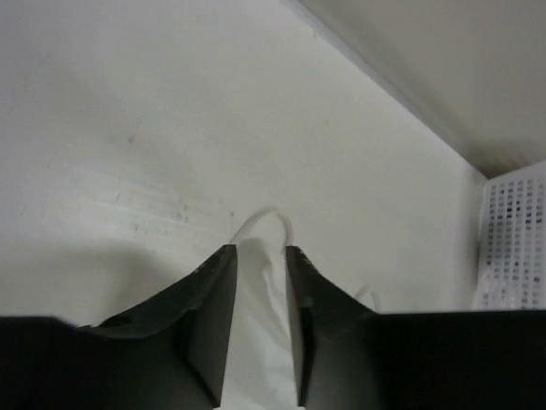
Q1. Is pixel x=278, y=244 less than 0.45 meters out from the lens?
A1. yes

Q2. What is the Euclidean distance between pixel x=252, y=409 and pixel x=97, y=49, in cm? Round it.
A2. about 28 centimeters

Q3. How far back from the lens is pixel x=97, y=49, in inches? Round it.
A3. about 9 inches

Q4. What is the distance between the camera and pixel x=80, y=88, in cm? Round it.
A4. about 22 centimeters

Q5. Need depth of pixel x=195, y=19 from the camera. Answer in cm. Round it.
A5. about 27 centimeters

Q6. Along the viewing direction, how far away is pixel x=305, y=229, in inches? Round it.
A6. about 13 inches

